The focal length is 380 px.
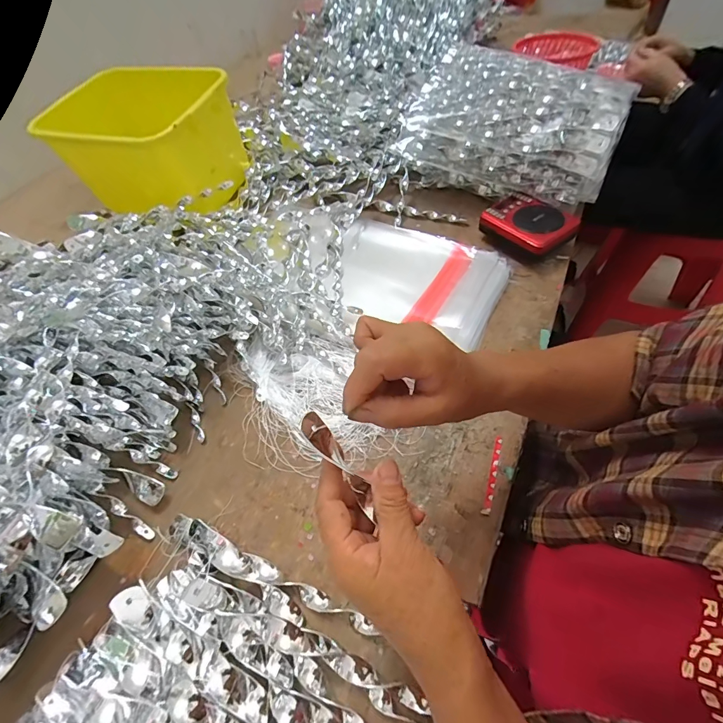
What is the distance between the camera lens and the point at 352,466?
1.375 feet

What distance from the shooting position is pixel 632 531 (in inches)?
10.38

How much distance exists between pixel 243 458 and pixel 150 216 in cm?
50.5

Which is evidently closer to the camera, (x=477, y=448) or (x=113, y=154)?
(x=477, y=448)

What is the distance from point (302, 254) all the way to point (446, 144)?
0.309 metres

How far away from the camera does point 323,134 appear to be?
82.0 centimetres

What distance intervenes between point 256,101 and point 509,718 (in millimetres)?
1381

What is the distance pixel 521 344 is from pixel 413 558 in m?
0.350

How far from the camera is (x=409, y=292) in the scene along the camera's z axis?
0.606 meters

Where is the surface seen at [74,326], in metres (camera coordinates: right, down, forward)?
(-0.378, -0.046, 0.500)

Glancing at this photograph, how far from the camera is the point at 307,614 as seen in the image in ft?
1.103

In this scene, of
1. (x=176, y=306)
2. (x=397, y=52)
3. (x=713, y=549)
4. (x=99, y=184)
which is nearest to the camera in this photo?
(x=713, y=549)

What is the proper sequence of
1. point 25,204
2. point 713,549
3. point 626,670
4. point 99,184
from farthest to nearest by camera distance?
point 25,204 > point 99,184 > point 626,670 > point 713,549

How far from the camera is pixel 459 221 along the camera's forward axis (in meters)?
0.664

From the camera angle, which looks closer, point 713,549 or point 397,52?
point 713,549

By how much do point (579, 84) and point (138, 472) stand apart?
2.664 ft

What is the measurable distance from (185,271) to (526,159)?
54.5 centimetres

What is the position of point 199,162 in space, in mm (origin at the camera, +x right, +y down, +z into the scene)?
(-298, -366, 697)

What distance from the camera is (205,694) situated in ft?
0.925

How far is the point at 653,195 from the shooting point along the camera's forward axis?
91.3 centimetres

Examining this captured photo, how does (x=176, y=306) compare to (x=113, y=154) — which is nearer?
(x=176, y=306)

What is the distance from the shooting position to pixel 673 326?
31.7 centimetres

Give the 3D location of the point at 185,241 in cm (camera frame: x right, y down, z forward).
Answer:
(-30.1, -20.5, 65.0)
